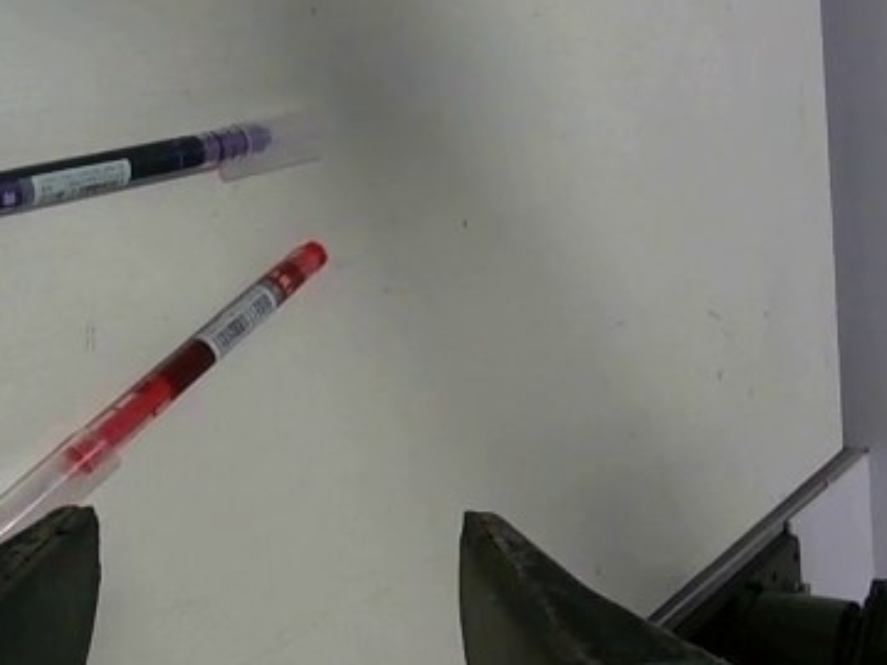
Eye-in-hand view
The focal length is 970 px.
so is the red pen seen at [67, 475] left of the tool tip or what Yes.
How much does the wrist need to advance for the fingertips to be even with the red pen seen at [67, 475]? 65 millimeters.
